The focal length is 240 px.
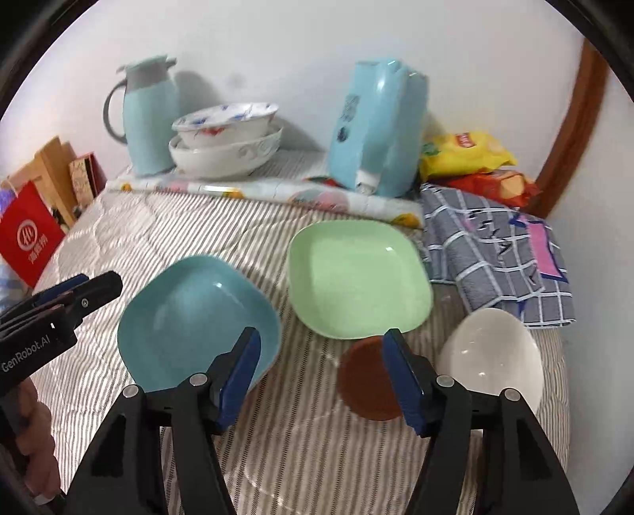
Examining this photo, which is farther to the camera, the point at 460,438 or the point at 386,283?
the point at 386,283

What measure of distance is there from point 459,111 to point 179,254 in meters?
0.532

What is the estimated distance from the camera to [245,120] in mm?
279

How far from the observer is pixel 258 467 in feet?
0.482

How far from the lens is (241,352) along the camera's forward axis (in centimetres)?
8.7

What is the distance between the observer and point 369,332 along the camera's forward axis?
233 millimetres

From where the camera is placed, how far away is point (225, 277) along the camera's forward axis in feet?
0.733

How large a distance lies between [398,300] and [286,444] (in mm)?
184

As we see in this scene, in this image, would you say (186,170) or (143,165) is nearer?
(186,170)

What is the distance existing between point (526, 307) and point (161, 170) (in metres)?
0.657

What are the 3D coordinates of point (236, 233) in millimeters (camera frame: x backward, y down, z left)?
(-298, -47, 110)

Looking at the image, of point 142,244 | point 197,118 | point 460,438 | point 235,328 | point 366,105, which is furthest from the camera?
point 197,118

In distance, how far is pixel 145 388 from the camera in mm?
146

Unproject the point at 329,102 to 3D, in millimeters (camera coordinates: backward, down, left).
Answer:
(-378, -312, -14)

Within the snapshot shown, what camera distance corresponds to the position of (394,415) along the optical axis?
6.36 inches

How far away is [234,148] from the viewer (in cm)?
28.4

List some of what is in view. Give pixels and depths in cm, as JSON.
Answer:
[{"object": "white bowl", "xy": [495, 357], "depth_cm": 19.7}, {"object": "green dish", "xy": [357, 277], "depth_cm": 27.2}, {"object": "striped quilt", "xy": [119, 237], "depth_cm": 28.1}, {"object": "brown saucer", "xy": [365, 380], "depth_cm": 18.8}]

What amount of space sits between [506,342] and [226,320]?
280 mm
